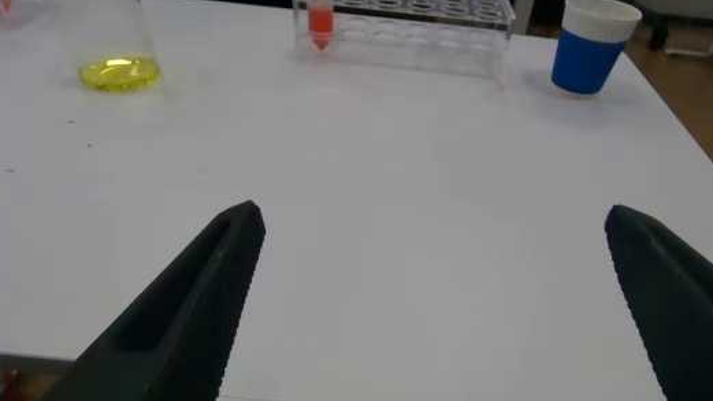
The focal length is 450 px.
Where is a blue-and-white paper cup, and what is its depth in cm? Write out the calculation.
Location: (601, 19)
Edges: (559, 39), (620, 51)
Size in pixels = sqrt((620 - 559)**2 + (51 - 39)**2) = 62 px
True size ~ 6.3 cm
Distance = focal length * true size / size in pixels = 450 * 6.3 / 62 = 45.7 cm
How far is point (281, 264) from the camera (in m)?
0.287
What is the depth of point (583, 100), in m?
0.499
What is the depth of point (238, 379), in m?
0.229
